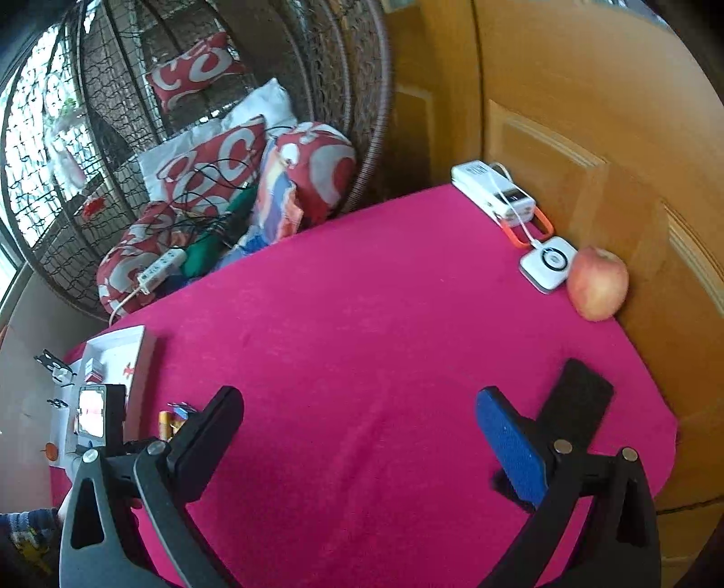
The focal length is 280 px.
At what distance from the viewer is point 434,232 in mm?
394

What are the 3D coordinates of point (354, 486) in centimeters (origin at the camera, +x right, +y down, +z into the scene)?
(-0.5, 17.6, 22.8)

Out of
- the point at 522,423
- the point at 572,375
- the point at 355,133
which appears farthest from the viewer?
the point at 355,133

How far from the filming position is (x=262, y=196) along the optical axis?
0.563 meters

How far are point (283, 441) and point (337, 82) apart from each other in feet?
2.388

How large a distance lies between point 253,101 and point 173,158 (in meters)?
0.311

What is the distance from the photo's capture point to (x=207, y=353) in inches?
14.11

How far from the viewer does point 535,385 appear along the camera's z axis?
0.783 ft

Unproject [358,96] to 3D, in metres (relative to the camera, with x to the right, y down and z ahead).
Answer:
(-0.003, -0.437, 0.461)

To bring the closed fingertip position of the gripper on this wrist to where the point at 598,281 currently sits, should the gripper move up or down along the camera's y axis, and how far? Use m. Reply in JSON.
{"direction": "up", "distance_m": 0.062}

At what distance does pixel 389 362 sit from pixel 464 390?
0.285ft

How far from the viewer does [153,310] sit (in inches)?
17.60

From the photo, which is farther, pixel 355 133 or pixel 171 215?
pixel 171 215

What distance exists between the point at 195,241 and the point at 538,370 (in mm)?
669

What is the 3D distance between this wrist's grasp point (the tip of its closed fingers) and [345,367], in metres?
0.180

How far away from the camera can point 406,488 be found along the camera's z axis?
217 millimetres

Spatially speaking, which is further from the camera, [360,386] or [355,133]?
[355,133]

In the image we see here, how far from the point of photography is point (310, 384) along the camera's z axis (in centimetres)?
30.2

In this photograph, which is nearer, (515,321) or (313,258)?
(515,321)

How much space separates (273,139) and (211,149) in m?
0.260

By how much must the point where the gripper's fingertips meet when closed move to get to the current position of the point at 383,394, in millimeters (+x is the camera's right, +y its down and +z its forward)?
(24, 57, 149)

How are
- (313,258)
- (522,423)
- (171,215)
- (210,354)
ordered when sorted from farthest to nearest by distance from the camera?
(171,215), (313,258), (210,354), (522,423)

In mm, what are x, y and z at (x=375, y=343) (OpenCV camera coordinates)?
(18, 45, 314)

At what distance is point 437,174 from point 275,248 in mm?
395

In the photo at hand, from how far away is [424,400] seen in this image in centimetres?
26.4

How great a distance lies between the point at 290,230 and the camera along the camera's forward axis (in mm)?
459

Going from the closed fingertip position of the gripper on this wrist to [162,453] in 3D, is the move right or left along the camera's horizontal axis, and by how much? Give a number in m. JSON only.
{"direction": "left", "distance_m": 0.061}
